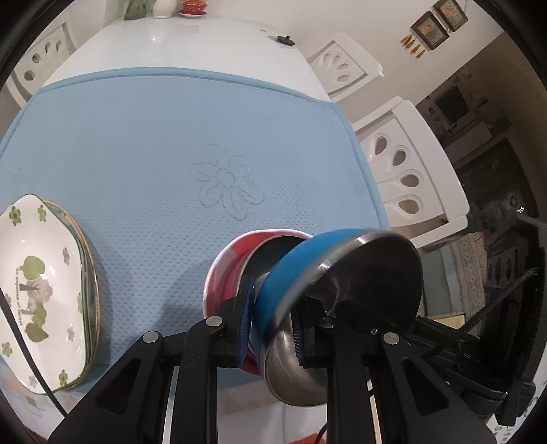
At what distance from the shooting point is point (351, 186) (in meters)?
0.339

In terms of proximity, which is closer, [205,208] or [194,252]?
[194,252]

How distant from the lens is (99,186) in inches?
7.01

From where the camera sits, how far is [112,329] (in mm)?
142

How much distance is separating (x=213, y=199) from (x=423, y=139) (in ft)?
1.527

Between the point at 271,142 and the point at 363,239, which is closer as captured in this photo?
the point at 363,239

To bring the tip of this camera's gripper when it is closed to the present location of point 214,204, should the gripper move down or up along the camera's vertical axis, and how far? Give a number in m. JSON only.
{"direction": "up", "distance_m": 0.061}

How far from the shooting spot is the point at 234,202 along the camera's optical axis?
0.243 m

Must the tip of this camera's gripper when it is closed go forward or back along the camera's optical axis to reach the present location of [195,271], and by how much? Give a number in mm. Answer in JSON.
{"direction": "forward", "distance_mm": 69}

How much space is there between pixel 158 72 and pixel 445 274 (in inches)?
82.33

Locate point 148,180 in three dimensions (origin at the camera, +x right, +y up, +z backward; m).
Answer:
(-0.142, 0.055, -0.207)

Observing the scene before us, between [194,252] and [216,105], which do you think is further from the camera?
[216,105]

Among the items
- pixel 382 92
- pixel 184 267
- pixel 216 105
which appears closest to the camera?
pixel 184 267

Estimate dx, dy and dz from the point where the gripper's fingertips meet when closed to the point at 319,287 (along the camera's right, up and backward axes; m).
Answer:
(0.033, -0.006, -0.006)

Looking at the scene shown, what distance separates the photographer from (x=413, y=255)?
0.108 metres

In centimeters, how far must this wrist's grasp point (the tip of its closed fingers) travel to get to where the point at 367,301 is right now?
7.2

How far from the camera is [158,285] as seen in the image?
178 millimetres

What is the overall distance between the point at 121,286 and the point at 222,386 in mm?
143

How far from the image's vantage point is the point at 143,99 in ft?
0.773

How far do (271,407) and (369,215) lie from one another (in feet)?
1.057

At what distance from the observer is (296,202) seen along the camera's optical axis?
0.279m

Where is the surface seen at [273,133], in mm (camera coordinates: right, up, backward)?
(3, 152, -311)

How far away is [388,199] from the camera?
0.437 m

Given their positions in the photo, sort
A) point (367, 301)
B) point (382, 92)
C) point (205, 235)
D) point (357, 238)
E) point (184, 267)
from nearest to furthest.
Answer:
1. point (357, 238)
2. point (367, 301)
3. point (184, 267)
4. point (205, 235)
5. point (382, 92)

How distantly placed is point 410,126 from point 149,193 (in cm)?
53.5

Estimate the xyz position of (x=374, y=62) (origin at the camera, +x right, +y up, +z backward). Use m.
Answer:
(0.323, 0.521, -0.444)

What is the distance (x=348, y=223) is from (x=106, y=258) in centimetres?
32.0
